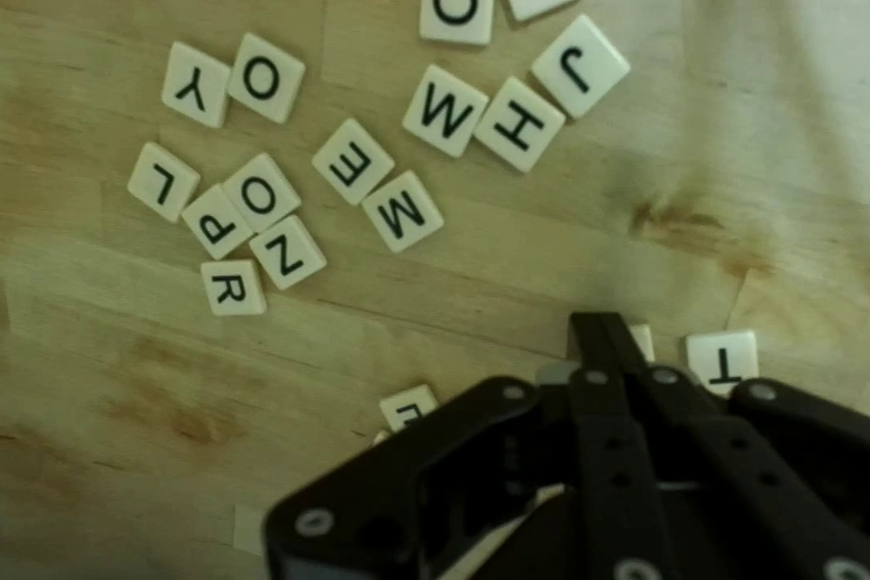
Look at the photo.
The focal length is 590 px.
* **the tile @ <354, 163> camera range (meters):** 0.17
